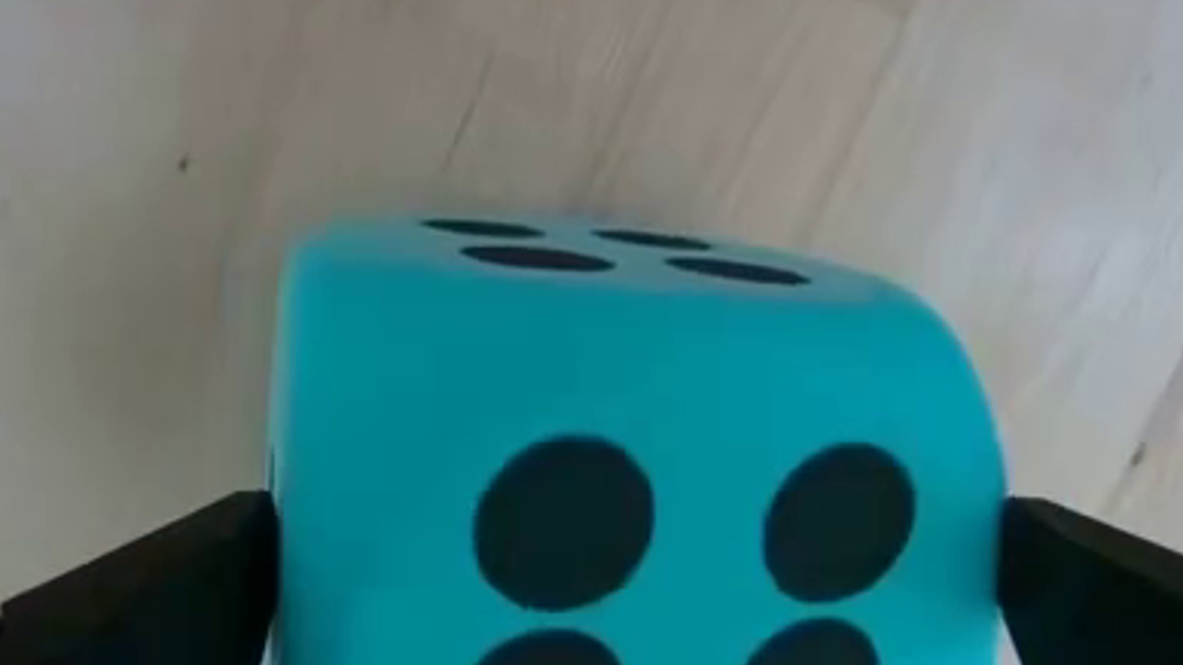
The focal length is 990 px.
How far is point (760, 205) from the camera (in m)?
0.198
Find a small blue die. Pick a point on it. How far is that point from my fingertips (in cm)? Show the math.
Where the fingertips would meet: pixel (628, 540), depth ≈ 11.0 cm
Small blue die: pixel (638, 462), depth ≈ 9.8 cm
Ahead = object depth − fingertip depth = 9.8 − 11.0 = -1.2 cm
Right of the fingertips ≈ 0.0 cm
Down from the fingertips ≈ -1.0 cm
Total distance = √(ahead² + right² + down²) = √((-1.2)² + 0.0² + (-1.0)²) = 1.6 cm
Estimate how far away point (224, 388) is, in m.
0.173
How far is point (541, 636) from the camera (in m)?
0.096
